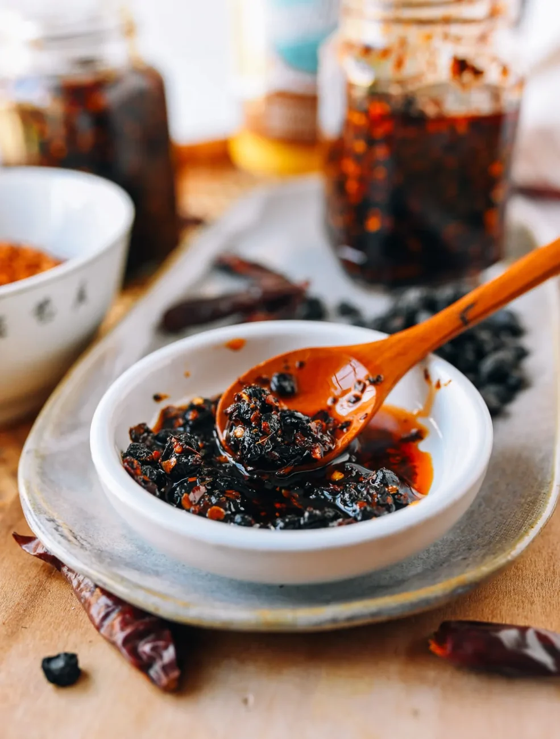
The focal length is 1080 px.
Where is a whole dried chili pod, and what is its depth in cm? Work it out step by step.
Location: (120, 621)
Edges: (15, 532), (179, 676)
Span in the image = sqrt((179 - 15)^2 + (676 - 532)^2) = 218 px
True span: about 5.2 cm
Depth = focal length * true span / span in the image = 1080 * 5.2 / 218 = 25.8 cm
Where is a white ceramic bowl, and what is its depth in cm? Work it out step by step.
Location: (268, 546)
Edges: (91, 442), (481, 480)
Span in the image = sqrt((481 - 91)^2 + (480 - 442)^2) = 392 px
True span: about 9.5 cm
Depth = focal length * true span / span in the image = 1080 * 9.5 / 392 = 26.2 cm
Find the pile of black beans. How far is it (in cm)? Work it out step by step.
Location: (465, 352)
Edges: (307, 298), (525, 374)
Span in the image = sqrt((525 - 307)^2 + (374 - 298)^2) = 231 px
True span: about 7.5 cm
Depth = focal length * true span / span in the image = 1080 * 7.5 / 231 = 35.1 cm
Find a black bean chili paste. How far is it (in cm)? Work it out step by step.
Location: (277, 448)
Edges: (122, 455), (430, 473)
Span in the image = sqrt((430 - 122)^2 + (473 - 455)^2) = 309 px
True span: about 8.1 cm
Depth = focal length * true span / span in the image = 1080 * 8.1 / 309 = 28.3 cm
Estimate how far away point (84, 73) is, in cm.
39.4
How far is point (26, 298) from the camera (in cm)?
31.8
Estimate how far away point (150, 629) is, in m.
0.257
